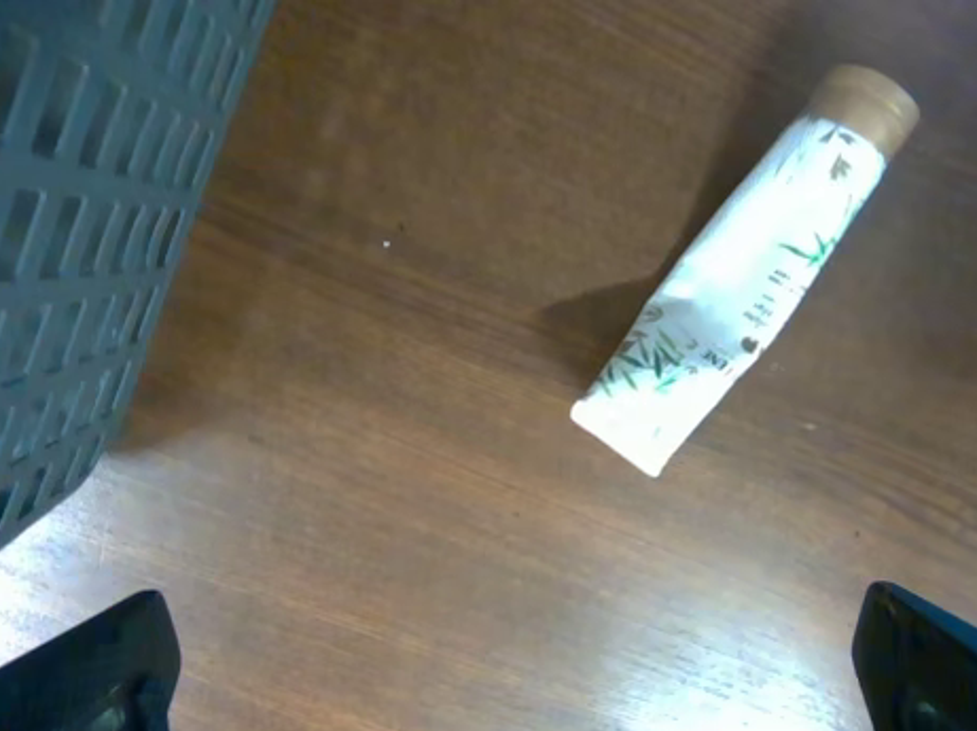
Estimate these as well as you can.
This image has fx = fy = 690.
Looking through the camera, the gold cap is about 303mm away.
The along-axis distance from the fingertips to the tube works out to 247mm.
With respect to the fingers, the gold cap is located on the right.
